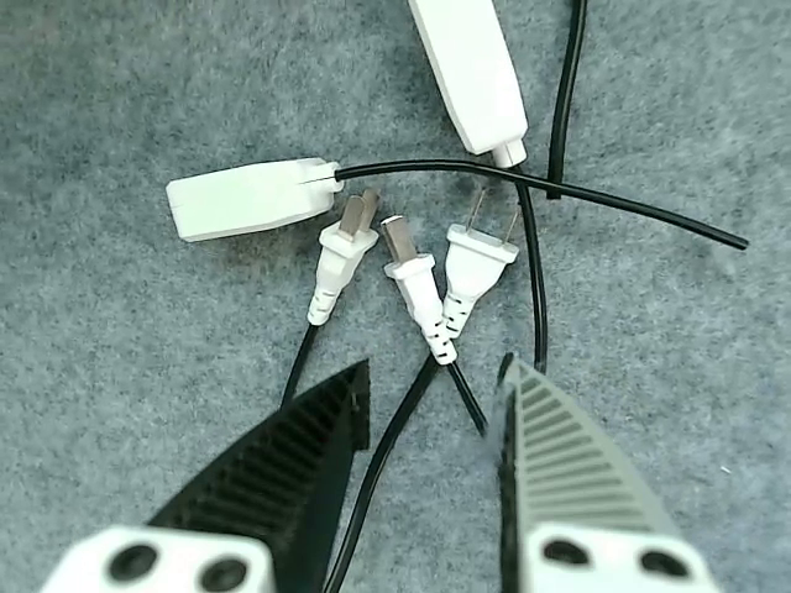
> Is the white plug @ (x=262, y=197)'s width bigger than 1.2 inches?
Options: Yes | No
No
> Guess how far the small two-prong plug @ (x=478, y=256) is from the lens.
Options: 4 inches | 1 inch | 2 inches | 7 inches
7 inches
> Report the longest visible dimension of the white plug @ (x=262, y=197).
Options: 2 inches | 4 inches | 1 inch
2 inches
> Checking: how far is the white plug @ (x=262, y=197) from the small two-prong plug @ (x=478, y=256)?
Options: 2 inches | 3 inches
3 inches
